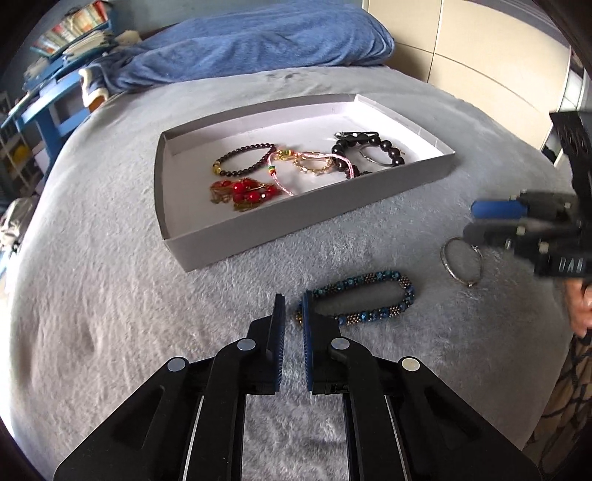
Does the camera see pixel x=336, y=198 at a greater distance than pixel x=319, y=113? Return a boolean.
False
Does the grey tray @ x=296, y=222 fall at a range of less than 39 centimetres from the camera? Return a boolean.
True
Report the depth difference of pixel x=229, y=177 with respect to pixel x=310, y=242. I need it in cm. Say it as you would aloud.
Five centimetres
At what distance from the camera does pixel x=208, y=192 appear, in cm? Say it as you would aloud.
Nineteen centimetres
